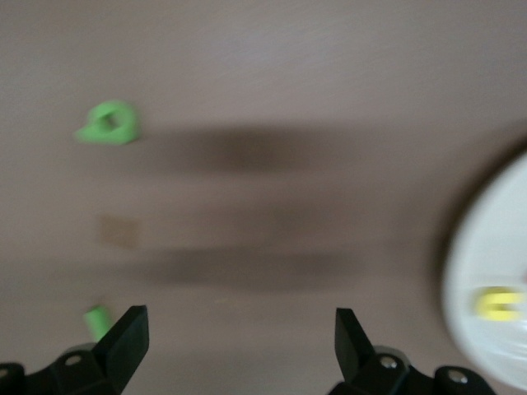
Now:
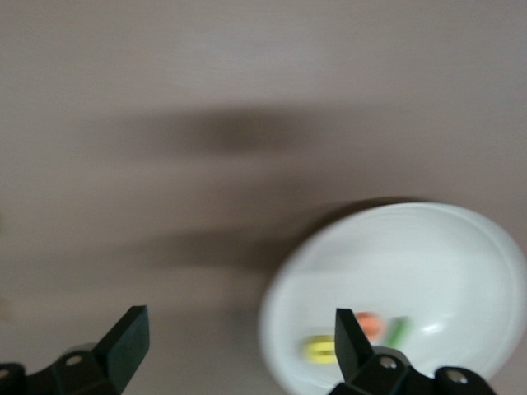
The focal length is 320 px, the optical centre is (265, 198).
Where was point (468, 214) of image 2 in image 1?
out of view
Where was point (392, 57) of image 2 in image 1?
out of view
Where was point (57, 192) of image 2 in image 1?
[212, 89]
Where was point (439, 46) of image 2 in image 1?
out of view
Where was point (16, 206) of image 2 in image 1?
[163, 106]
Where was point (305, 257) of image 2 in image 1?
[504, 179]
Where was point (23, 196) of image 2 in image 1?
[172, 93]
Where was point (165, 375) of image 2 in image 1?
[296, 327]
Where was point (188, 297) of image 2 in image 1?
[341, 230]
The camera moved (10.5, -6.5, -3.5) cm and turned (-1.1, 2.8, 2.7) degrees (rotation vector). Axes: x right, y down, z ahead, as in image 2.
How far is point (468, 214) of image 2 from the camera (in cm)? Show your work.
In image 1: out of view, so can't triangulate
Estimated depth ≈ 21.6 cm
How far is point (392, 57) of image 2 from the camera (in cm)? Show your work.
In image 1: out of view, so can't triangulate
Estimated depth ≈ 20.9 cm
